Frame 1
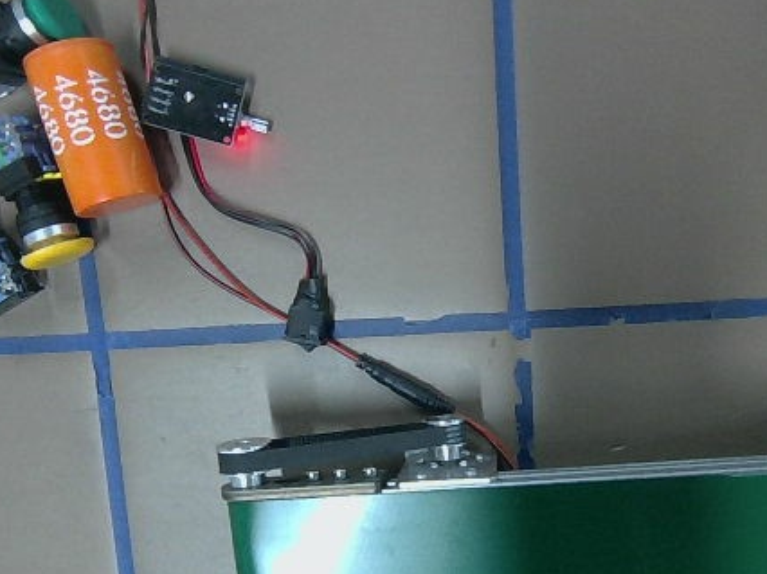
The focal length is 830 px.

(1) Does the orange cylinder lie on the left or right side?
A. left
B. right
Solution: A
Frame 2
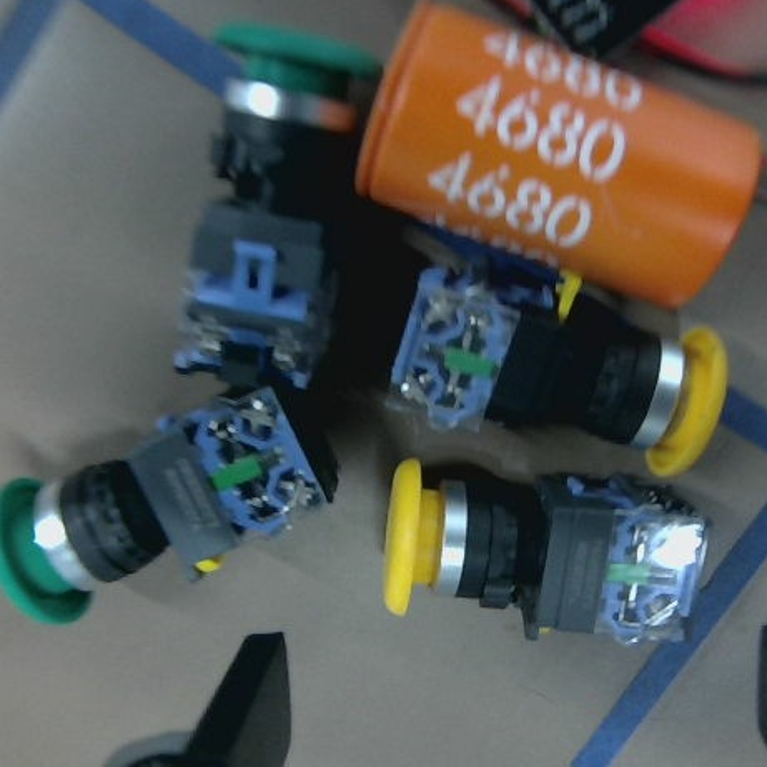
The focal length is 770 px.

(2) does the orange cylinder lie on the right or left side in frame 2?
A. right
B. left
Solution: A
